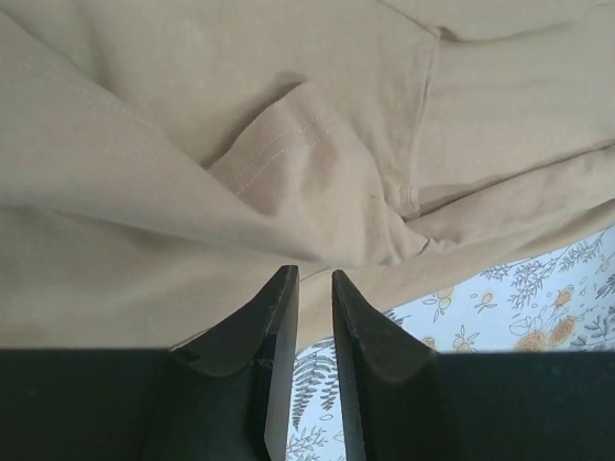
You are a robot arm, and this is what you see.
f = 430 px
What's the depth of the surface at (x=330, y=6) in this frame?
A: 17.8 centimeters
B: 7.6 centimeters
C: 11.6 centimeters
Answer: A
What distance is the surface at (x=267, y=379) from the camera at?
A: 10.5 centimeters
B: 6.9 centimeters
Answer: B
Give the depth of the surface at (x=43, y=90) relative to the camera.
A: 13.5 centimeters
B: 19.5 centimeters
Answer: A
From this vantage point, how far off is the surface at (x=253, y=161)?
A: 124.8 centimeters
B: 64.5 centimeters
C: 33.3 centimeters
D: 17.2 centimeters
Answer: D
At what distance from the camera does the surface at (x=270, y=215) appear?
A: 151.2 centimeters
B: 33.0 centimeters
C: 70.6 centimeters
D: 15.4 centimeters
Answer: D
Let me know the depth of the surface at (x=572, y=21).
A: 43.9 centimeters
B: 23.7 centimeters
Answer: B
What's the distance from my viewpoint to the surface at (x=500, y=172)?
A: 25.4 centimeters
B: 17.4 centimeters
C: 12.0 centimeters
D: 37.0 centimeters
Answer: A
